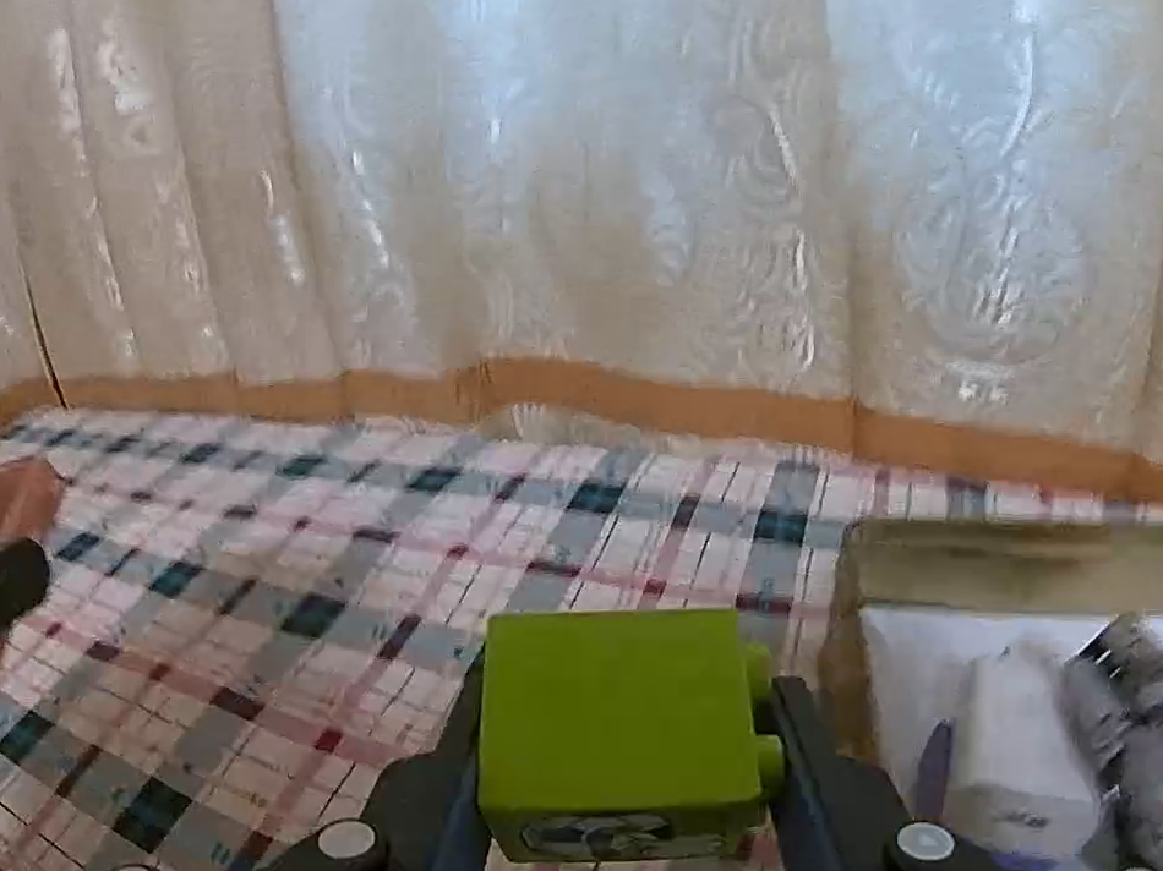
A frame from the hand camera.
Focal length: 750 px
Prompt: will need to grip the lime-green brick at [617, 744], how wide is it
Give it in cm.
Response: 3.7 cm

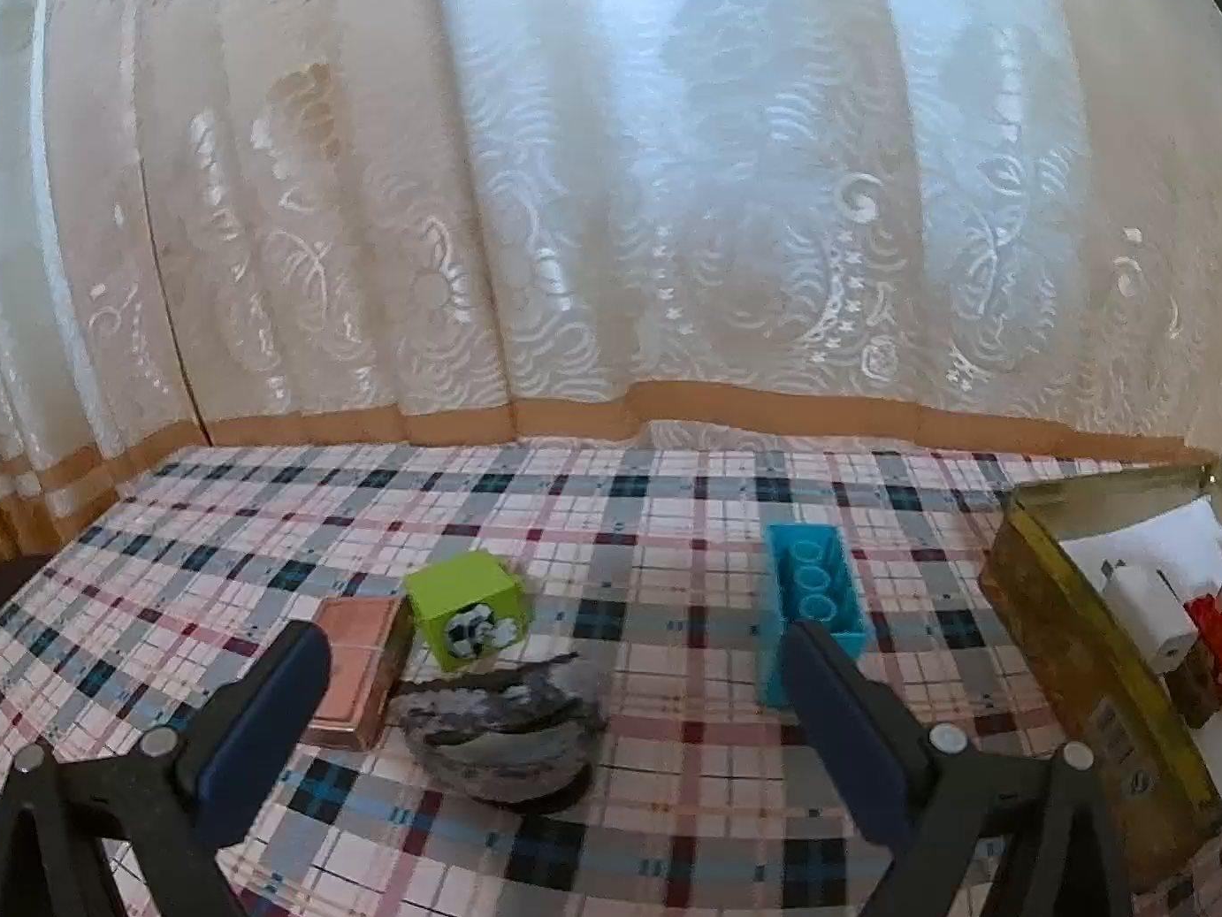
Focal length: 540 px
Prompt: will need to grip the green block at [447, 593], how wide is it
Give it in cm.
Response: 4.4 cm

